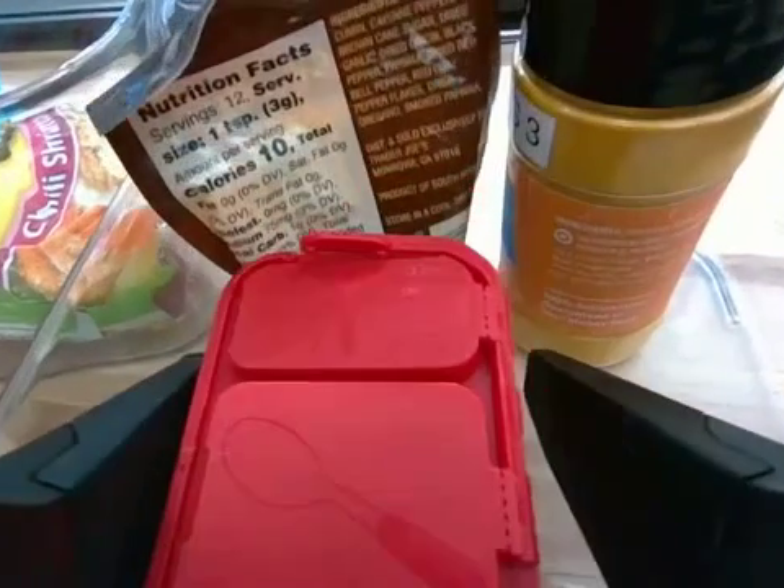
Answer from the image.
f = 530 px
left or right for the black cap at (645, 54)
Right.
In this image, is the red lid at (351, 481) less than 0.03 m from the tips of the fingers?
No.
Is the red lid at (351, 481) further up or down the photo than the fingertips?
Down.
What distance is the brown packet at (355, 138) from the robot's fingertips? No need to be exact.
5 cm.
